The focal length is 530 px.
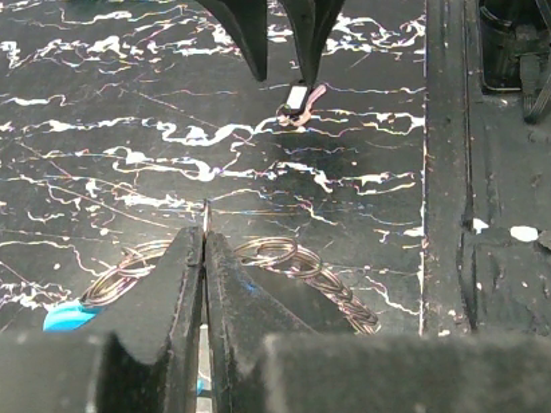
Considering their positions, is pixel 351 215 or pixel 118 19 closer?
pixel 351 215

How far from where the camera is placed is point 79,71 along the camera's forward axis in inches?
22.40

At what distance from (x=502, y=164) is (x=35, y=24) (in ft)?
1.864

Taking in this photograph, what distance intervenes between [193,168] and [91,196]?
3.86 inches

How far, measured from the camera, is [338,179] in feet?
1.423

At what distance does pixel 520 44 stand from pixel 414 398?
0.496 m

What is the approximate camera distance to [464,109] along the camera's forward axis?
1.508 feet

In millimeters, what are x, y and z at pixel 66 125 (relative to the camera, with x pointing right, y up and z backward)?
(-218, 85, -524)

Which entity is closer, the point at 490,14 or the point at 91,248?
the point at 91,248

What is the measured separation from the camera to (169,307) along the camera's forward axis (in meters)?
0.088

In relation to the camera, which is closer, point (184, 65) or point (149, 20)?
point (184, 65)

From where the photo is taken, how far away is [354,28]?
20.76 inches

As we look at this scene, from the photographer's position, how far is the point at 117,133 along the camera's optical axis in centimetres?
50.5

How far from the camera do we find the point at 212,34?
1.843 ft

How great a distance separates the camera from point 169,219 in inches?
17.28

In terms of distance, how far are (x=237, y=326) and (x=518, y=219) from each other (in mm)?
362

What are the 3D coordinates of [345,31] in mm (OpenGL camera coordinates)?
(69, 175, -527)
